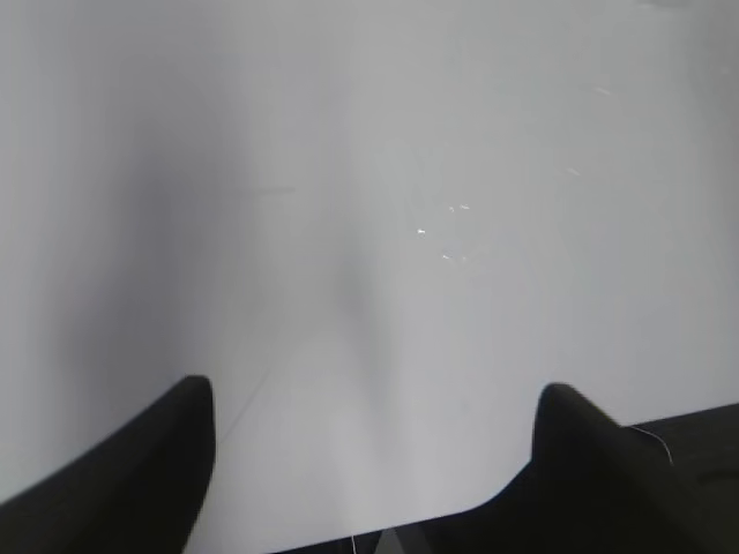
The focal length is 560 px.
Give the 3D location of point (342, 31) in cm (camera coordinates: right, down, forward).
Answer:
(-1.6, -11.9, 29.5)

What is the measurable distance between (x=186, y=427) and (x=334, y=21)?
24.9 centimetres

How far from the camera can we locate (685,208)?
29.5 centimetres

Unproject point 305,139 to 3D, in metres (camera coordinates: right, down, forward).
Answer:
(-0.034, -0.062, 0.286)

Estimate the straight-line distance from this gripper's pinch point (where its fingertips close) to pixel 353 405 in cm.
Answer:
15.7

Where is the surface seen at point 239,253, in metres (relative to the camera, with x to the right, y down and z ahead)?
(-0.066, -0.004, 0.279)

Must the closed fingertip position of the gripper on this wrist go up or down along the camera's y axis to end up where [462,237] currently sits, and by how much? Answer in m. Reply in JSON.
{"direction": "up", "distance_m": 0.044}

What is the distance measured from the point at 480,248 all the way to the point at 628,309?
0.261 ft

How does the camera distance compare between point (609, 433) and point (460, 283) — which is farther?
point (460, 283)

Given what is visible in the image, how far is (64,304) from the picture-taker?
0.275 meters

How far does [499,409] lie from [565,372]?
3.8cm

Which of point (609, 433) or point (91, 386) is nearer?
point (609, 433)

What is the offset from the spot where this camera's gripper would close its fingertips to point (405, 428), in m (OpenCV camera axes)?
(0.013, 0.048, 0.151)

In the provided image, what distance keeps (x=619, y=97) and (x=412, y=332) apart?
0.166m

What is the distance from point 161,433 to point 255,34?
248 mm

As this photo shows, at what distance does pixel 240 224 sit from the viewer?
0.919 feet

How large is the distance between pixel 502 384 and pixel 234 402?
0.129 m

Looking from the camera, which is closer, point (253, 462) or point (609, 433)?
point (609, 433)

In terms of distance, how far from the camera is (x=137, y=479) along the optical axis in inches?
3.31

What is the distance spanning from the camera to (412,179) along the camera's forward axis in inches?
11.24

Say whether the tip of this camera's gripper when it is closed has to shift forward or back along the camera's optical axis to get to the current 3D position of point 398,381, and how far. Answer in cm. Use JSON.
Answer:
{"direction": "forward", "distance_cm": 15.3}

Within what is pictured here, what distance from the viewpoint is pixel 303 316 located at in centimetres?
27.6

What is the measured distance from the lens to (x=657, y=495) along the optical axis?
0.079 metres

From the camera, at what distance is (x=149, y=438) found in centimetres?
9.1

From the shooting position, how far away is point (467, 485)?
27.0cm
